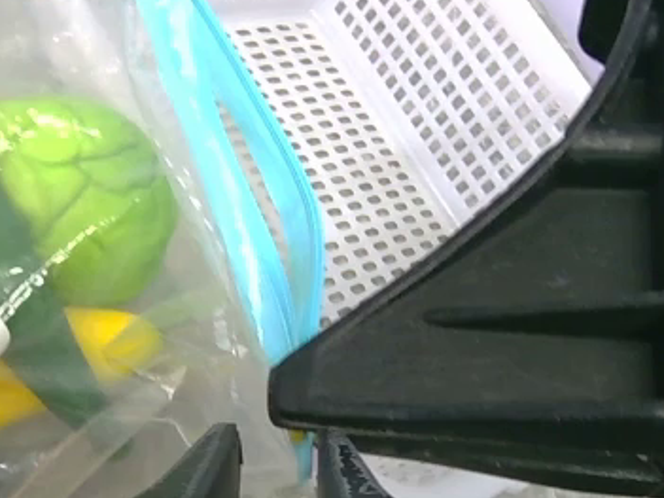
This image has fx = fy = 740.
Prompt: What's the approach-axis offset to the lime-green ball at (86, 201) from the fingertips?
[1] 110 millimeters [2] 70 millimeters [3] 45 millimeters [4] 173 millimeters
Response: [2]

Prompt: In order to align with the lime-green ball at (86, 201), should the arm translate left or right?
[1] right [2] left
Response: [2]

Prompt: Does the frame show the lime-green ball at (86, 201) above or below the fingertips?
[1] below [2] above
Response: [2]

